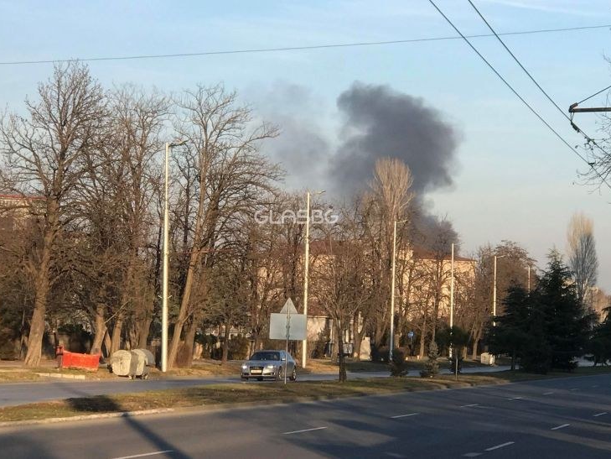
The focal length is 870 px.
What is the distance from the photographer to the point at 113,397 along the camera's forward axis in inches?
910

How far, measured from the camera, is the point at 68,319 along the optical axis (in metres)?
56.4

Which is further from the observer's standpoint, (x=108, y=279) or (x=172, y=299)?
(x=172, y=299)

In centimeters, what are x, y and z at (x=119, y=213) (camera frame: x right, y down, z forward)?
(-926, -79, 4329)

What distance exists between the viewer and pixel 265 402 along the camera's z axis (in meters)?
25.8

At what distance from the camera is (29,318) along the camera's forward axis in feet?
175

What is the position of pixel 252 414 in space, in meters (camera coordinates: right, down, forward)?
(-1.33, 4.67, 21.93)

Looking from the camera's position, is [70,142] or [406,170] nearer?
[70,142]

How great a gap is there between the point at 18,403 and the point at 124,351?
17430 millimetres

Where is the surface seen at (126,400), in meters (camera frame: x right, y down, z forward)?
(-4.62, 4.43, 22.52)

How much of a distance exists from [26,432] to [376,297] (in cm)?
5247

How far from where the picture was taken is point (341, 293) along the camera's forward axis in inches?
2423

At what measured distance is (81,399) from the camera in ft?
72.1

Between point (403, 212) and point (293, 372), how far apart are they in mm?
32405

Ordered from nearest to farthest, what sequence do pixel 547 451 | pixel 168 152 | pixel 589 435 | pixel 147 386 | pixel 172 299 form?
1. pixel 547 451
2. pixel 589 435
3. pixel 147 386
4. pixel 168 152
5. pixel 172 299

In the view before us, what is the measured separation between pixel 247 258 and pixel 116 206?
27.9 ft

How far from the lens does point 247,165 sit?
45857 mm

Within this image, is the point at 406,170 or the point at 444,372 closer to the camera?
the point at 444,372

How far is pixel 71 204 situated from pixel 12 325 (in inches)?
753

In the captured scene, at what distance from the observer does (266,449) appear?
48.5ft

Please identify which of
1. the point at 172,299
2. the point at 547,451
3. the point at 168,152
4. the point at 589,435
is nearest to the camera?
the point at 547,451

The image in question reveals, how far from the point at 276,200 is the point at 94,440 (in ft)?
119

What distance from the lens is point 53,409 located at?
19.4 metres
